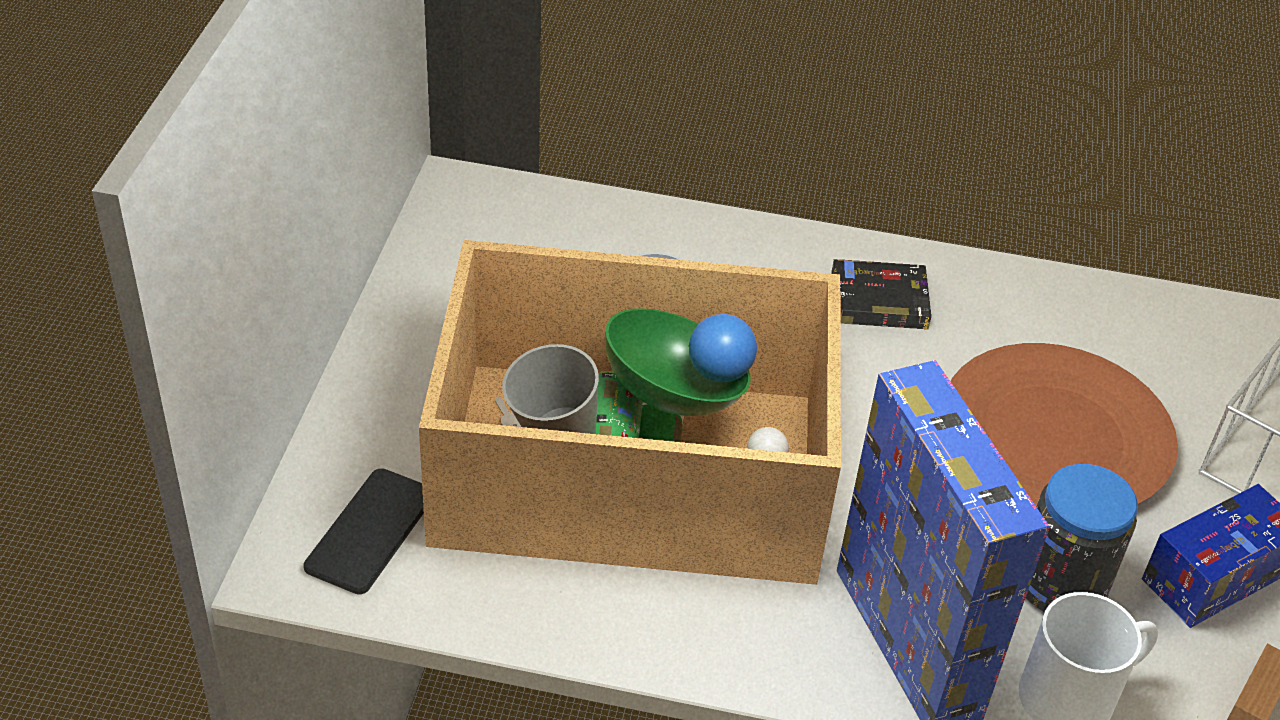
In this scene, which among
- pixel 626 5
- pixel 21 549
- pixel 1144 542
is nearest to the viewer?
pixel 1144 542

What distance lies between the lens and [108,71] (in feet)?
12.000

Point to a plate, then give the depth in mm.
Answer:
(1068, 415), 1813 mm

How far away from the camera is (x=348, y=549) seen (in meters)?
1.630

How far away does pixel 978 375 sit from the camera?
1.834 metres

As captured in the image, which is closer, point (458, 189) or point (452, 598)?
point (452, 598)

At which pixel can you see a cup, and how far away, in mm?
(553, 389), 1635 mm

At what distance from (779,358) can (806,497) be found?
25.8 cm

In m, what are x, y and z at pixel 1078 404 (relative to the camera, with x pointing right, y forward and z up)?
(0.471, 1.826, -0.048)

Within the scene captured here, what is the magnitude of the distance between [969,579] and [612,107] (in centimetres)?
241.5

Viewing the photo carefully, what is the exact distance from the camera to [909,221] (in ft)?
11.278

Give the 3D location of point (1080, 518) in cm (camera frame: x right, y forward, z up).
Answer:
(39.9, 154.1, -14.4)

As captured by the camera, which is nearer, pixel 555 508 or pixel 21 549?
pixel 555 508

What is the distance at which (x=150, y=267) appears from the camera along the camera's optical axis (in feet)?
4.285

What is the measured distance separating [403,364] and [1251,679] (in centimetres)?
90.2

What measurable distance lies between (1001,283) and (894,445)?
566 millimetres

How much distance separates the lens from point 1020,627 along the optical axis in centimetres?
161.6

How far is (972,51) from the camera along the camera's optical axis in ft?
12.731

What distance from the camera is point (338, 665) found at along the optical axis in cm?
209.2
